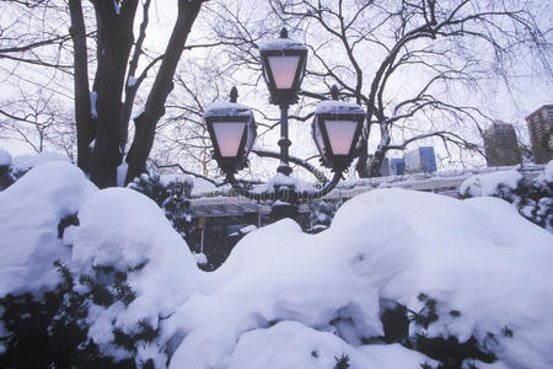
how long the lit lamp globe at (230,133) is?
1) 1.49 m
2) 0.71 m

2

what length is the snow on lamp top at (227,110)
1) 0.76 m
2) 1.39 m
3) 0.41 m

3

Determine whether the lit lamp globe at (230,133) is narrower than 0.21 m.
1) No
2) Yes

1

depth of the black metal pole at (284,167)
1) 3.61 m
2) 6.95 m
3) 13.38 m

1

